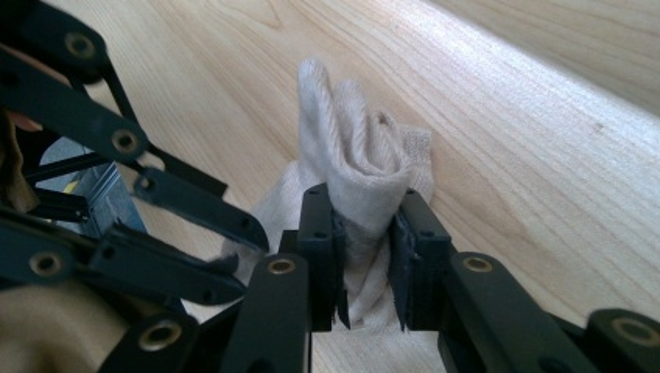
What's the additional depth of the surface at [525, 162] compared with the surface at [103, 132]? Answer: 0.028 m
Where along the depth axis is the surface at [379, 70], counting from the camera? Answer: 0.137 m
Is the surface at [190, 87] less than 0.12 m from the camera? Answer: no
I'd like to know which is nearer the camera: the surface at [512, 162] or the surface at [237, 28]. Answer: the surface at [512, 162]
